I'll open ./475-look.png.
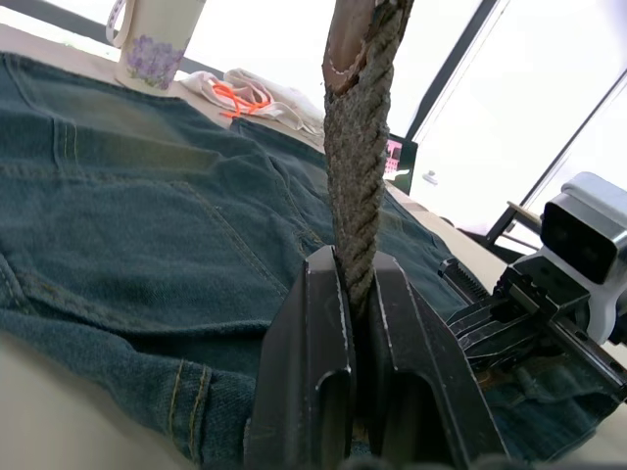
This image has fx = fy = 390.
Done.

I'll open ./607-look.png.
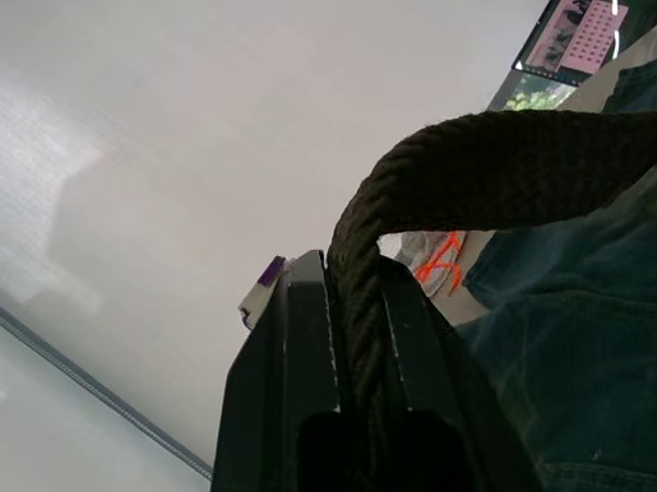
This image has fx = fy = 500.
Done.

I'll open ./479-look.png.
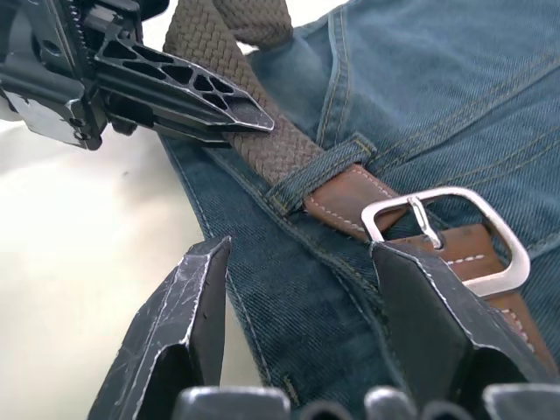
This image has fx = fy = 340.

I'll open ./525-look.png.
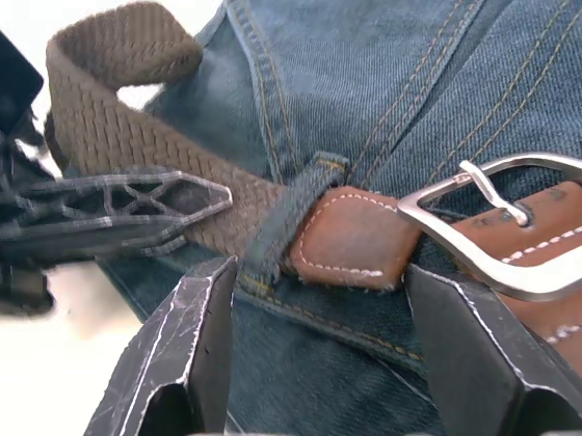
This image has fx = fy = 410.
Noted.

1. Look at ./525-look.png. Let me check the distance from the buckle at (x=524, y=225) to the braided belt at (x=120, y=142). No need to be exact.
From the buckle at (x=524, y=225) to the braided belt at (x=120, y=142) it is 13 cm.
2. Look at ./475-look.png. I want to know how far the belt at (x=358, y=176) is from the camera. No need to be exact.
The belt at (x=358, y=176) appears at a camera distance of 7 cm.
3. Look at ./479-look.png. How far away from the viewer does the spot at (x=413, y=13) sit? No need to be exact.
The spot at (x=413, y=13) appears at a camera distance of 23 cm.
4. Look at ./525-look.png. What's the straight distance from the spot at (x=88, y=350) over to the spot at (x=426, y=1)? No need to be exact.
The spot at (x=88, y=350) and the spot at (x=426, y=1) are 19 cm apart.
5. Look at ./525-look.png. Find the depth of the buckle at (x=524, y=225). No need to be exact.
The distance from the camera to the buckle at (x=524, y=225) is 9 cm.
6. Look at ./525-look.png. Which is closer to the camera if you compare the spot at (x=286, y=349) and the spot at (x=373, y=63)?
Comparing the spot at (x=286, y=349) with the spot at (x=373, y=63), the nearer to the camera is the spot at (x=286, y=349).
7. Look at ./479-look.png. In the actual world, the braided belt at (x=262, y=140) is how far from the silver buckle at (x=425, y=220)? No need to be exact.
The real-world distance between the braided belt at (x=262, y=140) and the silver buckle at (x=425, y=220) is approximately 8 cm.
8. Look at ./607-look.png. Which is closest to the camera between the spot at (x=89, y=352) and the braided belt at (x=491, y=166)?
The nearer to the camera, of the spot at (x=89, y=352) and the braided belt at (x=491, y=166), is the braided belt at (x=491, y=166).
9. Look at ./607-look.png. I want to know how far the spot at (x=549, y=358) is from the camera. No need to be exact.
Along the camera's viewing axis, the spot at (x=549, y=358) is 31 cm out.
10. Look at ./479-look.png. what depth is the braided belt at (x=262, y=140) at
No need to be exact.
The camera is separated from the braided belt at (x=262, y=140) by 15 cm.
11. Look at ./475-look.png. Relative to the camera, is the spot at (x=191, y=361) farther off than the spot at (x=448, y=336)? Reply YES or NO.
YES
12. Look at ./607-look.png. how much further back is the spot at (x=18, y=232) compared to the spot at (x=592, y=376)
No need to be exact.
How much farther the spot at (x=18, y=232) is than the spot at (x=592, y=376) from the camera: 51 cm.
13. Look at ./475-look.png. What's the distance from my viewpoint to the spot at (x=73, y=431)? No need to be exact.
From where the picture was taken, the spot at (x=73, y=431) is about 12 cm away.
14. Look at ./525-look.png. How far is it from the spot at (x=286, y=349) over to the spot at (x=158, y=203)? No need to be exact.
Going straight from the spot at (x=286, y=349) to the spot at (x=158, y=203) covers 6 cm.
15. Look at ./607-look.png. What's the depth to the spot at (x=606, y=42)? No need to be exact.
From the lens, the spot at (x=606, y=42) is about 95 cm away.
